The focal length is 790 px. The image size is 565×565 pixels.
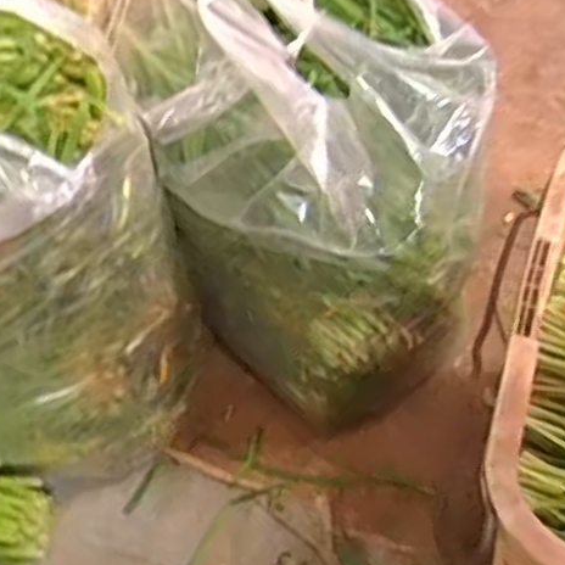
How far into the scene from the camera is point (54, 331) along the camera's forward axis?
727mm

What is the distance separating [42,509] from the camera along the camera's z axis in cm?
89.5

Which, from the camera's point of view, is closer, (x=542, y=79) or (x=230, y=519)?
(x=230, y=519)

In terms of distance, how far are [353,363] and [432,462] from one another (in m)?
0.192

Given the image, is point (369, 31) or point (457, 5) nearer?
point (369, 31)

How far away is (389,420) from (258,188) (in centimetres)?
35.7

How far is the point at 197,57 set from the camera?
844 mm

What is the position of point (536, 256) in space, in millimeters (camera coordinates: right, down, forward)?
(222, -23, 685)

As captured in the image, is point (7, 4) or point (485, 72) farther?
point (485, 72)

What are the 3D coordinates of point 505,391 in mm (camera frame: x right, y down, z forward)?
(172, 84, 608)

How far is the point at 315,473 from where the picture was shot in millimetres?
961

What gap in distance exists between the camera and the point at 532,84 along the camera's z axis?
4.408ft

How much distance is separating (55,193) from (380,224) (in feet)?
1.024

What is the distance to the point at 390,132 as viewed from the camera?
763mm

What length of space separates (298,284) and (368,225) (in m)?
0.112

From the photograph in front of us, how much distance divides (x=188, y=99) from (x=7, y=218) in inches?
11.18

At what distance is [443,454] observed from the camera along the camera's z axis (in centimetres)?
96.9

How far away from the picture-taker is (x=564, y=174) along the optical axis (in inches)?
29.22

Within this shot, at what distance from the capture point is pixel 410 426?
3.201 feet

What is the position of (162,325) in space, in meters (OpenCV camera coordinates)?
(-0.128, 0.046, 0.844)

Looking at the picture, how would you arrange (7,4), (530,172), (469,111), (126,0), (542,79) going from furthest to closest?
(542,79) → (530,172) → (126,0) → (469,111) → (7,4)

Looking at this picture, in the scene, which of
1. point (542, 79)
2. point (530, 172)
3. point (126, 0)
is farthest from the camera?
point (542, 79)

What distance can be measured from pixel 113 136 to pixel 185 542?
0.479 metres
